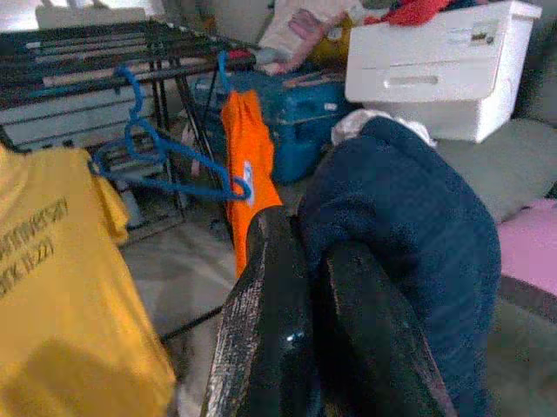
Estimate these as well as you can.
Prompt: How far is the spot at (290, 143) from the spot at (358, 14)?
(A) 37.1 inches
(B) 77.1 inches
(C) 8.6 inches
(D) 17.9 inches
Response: D

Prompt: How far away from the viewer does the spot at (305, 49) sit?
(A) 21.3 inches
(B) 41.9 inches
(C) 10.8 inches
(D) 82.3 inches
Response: B

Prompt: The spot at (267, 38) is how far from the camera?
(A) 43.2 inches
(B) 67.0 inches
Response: A

